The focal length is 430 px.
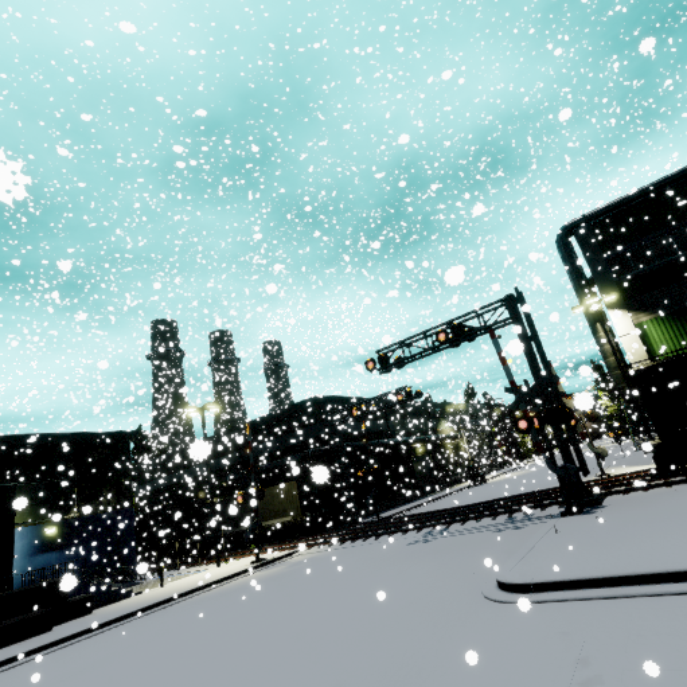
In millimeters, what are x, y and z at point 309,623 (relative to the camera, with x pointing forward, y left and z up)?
(11020, 805, -7093)

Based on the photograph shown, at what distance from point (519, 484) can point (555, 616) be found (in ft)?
104

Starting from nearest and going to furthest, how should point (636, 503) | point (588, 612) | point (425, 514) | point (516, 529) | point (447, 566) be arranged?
1. point (588, 612)
2. point (447, 566)
3. point (636, 503)
4. point (516, 529)
5. point (425, 514)

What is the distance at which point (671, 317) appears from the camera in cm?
2351

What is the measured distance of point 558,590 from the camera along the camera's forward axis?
335 inches

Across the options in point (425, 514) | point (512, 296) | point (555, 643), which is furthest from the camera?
point (425, 514)

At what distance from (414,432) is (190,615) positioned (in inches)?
1476

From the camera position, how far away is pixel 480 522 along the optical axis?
19584mm

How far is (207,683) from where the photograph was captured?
8.67m

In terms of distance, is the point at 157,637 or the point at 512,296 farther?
the point at 512,296

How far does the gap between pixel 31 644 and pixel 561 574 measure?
60.1 ft

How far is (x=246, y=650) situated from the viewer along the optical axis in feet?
33.3

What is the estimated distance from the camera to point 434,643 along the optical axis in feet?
25.4

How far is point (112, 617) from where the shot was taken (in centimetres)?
1750

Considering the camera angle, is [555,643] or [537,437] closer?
[555,643]

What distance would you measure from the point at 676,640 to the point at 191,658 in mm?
10161

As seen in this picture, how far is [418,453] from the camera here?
4949 centimetres

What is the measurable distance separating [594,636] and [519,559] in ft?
14.8

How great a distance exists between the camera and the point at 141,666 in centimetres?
1100

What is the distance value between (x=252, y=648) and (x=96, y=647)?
771 cm

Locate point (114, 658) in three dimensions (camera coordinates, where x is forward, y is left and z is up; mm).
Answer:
(12445, 6312, -8784)

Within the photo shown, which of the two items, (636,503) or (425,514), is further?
(425,514)

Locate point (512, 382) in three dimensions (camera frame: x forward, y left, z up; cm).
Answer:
(1716, -695, -161)
